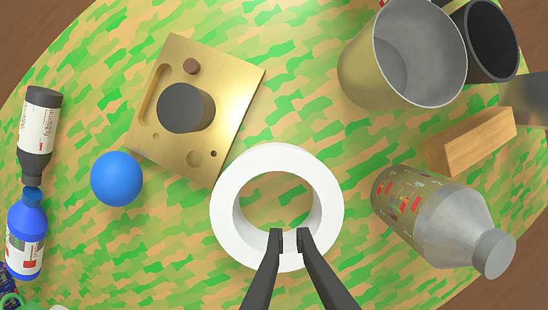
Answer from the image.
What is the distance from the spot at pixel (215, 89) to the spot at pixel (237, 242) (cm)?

14.0

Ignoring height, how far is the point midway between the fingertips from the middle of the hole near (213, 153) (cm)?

7.9

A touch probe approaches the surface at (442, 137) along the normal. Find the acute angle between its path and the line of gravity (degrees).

90

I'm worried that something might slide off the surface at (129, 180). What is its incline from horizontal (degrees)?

61

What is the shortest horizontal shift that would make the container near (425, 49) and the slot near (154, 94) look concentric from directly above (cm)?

22.2

